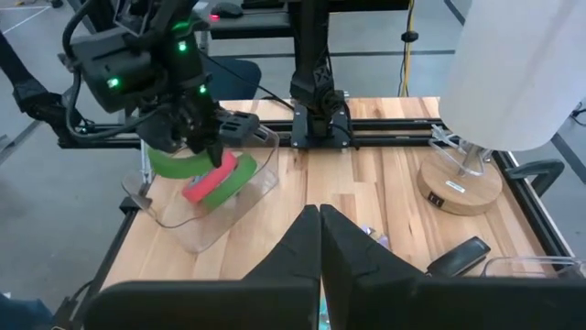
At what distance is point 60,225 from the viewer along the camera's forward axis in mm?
1625

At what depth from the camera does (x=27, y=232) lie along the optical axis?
1.609 meters

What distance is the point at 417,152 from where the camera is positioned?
0.641 m

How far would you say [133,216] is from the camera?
1.908ft

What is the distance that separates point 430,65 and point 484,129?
2407mm

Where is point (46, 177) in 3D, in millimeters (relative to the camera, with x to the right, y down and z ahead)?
(-1575, 67, 1893)

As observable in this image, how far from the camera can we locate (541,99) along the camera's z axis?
1.114 feet

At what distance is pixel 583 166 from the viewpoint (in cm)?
166.2

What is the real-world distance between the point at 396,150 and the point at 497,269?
288 mm

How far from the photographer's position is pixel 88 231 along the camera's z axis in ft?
5.190

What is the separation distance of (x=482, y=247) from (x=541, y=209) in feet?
0.542

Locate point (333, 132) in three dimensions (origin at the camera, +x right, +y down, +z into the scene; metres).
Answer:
(0.096, -0.077, 0.661)

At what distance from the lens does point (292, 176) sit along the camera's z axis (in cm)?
62.3

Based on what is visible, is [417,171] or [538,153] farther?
[538,153]

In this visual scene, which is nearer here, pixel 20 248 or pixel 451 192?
pixel 451 192

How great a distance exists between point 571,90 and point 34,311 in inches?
53.56

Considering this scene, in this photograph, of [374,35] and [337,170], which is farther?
[374,35]

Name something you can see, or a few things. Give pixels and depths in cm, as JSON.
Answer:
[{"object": "pink-red roll", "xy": [205, 186], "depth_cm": 50.5}]
